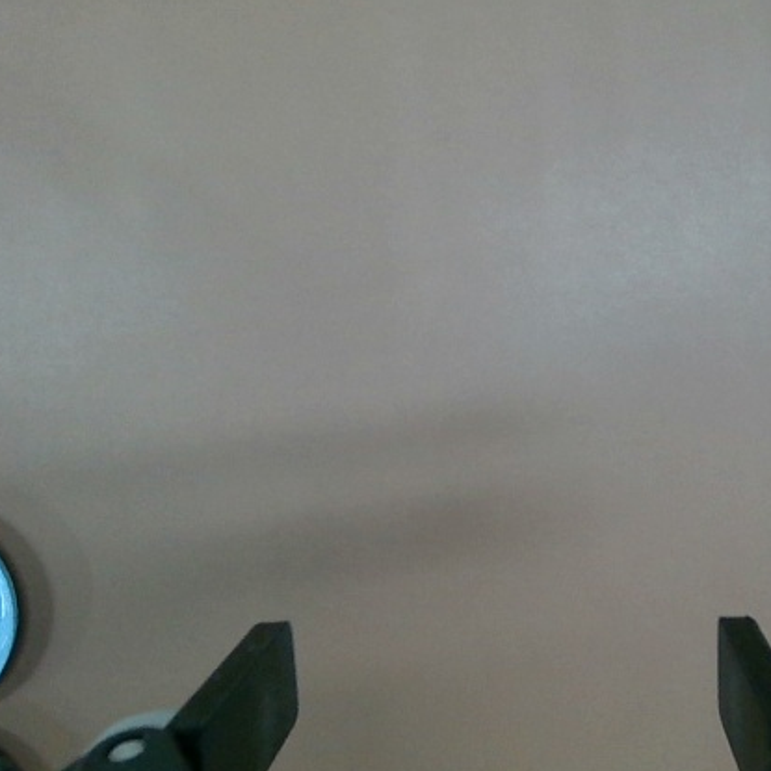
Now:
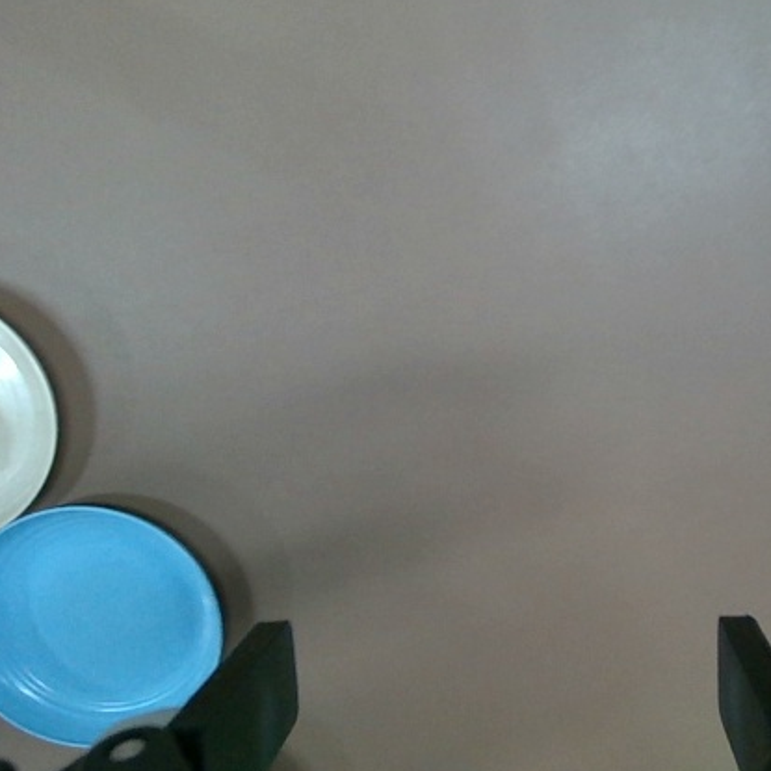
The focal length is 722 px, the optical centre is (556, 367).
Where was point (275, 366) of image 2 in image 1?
[121, 419]
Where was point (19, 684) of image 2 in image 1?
out of view
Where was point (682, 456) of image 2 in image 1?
[453, 565]
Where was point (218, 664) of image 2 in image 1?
[7, 668]
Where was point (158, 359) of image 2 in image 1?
[24, 393]
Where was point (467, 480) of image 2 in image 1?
[263, 548]
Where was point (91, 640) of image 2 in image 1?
out of view
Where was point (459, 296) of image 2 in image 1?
[287, 391]
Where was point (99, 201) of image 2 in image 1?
[6, 255]
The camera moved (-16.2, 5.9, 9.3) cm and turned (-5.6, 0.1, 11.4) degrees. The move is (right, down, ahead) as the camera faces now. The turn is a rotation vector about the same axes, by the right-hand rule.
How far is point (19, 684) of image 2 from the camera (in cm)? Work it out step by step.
Same point in image 1: out of view, so can't triangulate
Depth by eye ≈ 54.0 cm
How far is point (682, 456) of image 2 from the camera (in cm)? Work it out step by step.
Same point in image 1: (453, 565)
Lens distortion: small
Corrected for the turn = (453, 565) rotated by (5.6, -0.1, -11.4) degrees = (487, 507)
Disparity in x = 487 − 682 = -195 px
Pixels from centre = 487 − 556 = -69 px
Depth = (focal length × move right − pixels from centre × move ahead) / disparity = (722 × (-16.2) − (-69) × 9.3) / (-195) = (-11696.4 − (-641.7)) / (-195) = -11054.7 / (-195) = 56.7 cm
